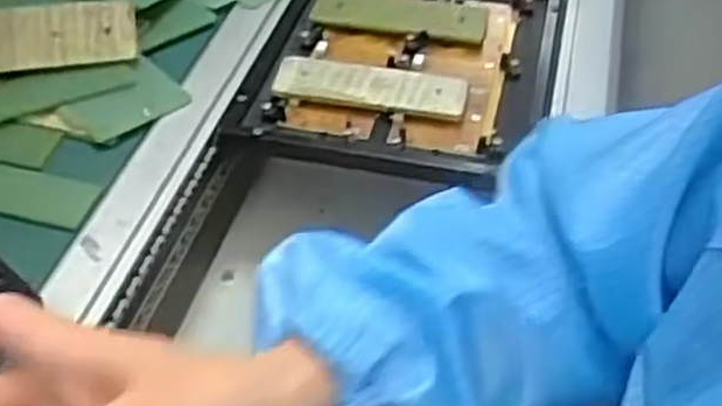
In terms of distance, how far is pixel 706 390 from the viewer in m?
0.315

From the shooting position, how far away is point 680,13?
1232 mm

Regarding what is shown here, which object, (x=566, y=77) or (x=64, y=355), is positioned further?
(x=566, y=77)

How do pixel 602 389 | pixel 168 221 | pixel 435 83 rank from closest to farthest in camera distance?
pixel 602 389 < pixel 168 221 < pixel 435 83

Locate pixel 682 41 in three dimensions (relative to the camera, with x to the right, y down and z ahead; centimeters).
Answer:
(45.3, -22.7, 126.6)

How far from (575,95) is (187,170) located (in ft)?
0.978

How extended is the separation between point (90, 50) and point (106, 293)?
224mm

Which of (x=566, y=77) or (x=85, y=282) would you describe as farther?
(x=566, y=77)

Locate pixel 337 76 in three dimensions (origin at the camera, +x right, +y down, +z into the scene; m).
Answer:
(-0.018, -0.096, 0.680)

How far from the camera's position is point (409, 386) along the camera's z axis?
0.336 metres

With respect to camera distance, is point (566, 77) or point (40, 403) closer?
point (40, 403)

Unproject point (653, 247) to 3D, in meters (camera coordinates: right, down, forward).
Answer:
(0.113, 0.017, 0.348)

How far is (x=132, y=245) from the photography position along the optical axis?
0.557 metres

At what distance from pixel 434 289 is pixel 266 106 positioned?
0.343 meters

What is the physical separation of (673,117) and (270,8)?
0.447m

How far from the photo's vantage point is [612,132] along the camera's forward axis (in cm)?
41.5

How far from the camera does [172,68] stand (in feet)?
2.296

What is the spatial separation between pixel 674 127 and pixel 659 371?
4.17 inches

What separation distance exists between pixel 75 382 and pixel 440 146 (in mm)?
377

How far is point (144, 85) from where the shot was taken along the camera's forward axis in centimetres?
67.4

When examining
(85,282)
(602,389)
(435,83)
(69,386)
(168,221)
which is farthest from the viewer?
(435,83)

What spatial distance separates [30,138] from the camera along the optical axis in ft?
2.104

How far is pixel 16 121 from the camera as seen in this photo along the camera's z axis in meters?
0.652
